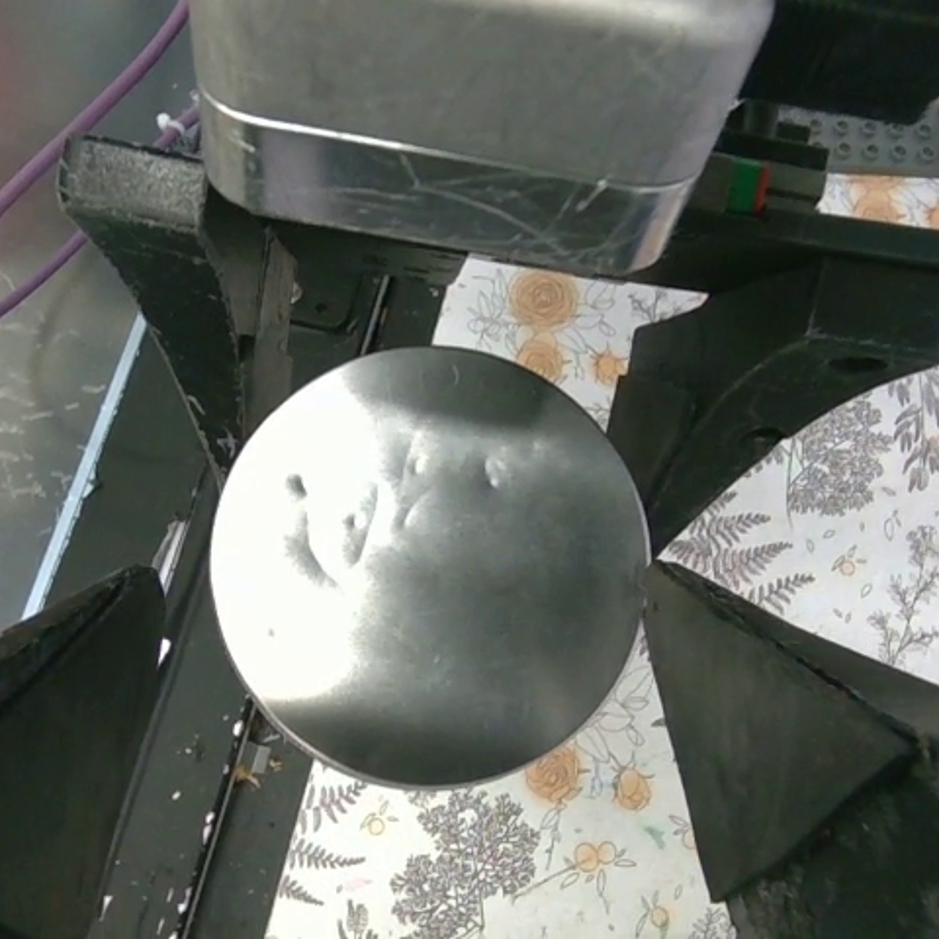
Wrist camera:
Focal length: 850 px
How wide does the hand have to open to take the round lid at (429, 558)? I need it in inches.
3.2 in
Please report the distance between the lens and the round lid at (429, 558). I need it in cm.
15.7 cm
